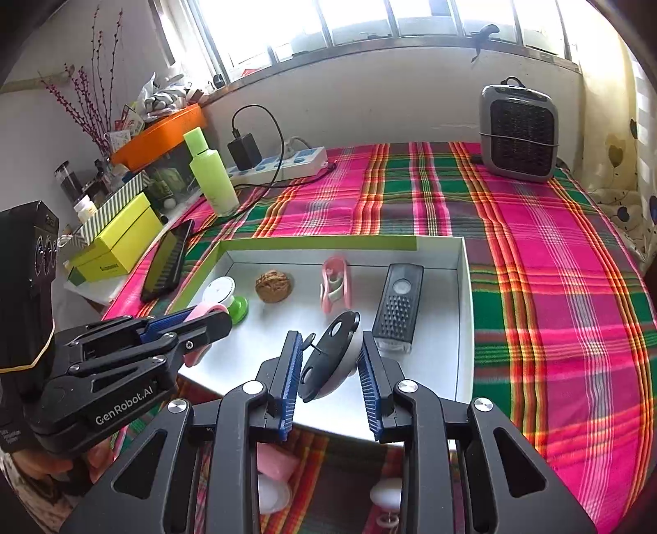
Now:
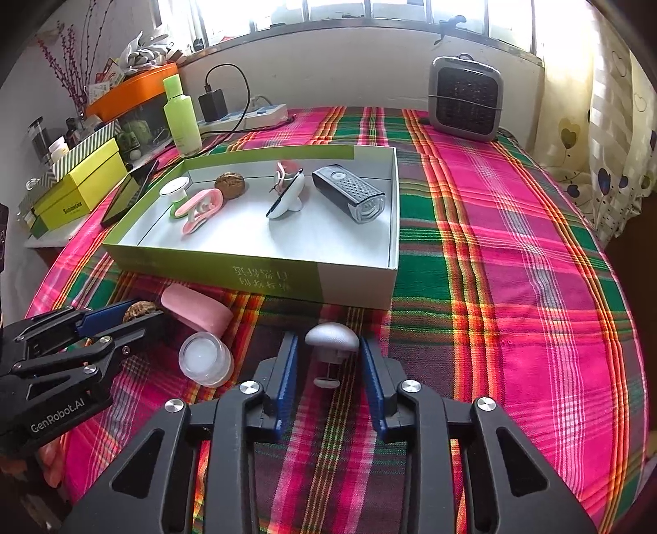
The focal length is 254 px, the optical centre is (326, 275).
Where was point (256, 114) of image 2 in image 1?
[293, 162]
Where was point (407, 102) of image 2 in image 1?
[452, 131]
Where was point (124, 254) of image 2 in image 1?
hidden
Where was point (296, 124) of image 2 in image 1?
[339, 174]
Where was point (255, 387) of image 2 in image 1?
on the gripper
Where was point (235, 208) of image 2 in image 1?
[285, 311]
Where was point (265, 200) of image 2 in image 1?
[315, 305]
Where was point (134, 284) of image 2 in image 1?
[187, 394]
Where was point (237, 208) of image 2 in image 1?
[287, 312]
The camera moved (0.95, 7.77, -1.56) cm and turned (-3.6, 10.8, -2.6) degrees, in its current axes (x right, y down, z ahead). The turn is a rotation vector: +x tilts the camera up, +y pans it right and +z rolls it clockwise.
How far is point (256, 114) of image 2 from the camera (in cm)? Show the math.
Match in image 1: (293, 162)
Lens distortion: too large to triangulate
Depth by eye ≈ 38.3 cm
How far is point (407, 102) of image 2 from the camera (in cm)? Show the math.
Match in image 1: (452, 131)
Lens distortion: too large to triangulate
Depth by eye ≈ 46.9 cm
